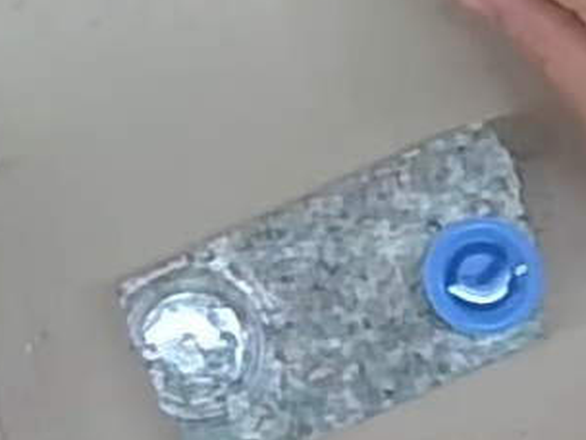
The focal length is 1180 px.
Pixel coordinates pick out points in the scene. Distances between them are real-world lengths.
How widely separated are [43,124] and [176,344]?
77 mm

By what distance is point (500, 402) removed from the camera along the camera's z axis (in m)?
0.343

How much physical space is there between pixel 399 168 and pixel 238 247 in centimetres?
4.9

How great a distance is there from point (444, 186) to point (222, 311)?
0.228 ft

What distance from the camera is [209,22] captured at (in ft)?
1.138

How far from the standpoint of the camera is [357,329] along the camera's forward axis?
0.324 m

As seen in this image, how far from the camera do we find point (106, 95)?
34.6 cm

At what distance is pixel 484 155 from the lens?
1.066 feet

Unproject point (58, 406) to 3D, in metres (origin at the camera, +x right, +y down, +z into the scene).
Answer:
(-0.068, 0.054, 0.343)

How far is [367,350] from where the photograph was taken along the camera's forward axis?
32.4 cm

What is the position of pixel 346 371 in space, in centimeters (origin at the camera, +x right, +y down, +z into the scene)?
(1.4, 4.1, 32.4)

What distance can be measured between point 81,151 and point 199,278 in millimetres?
55

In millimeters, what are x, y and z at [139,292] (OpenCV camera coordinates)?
(-42, 20, 324)

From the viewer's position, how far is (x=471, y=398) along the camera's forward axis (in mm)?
344

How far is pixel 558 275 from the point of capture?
34.6 centimetres

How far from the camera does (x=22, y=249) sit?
34.2 centimetres
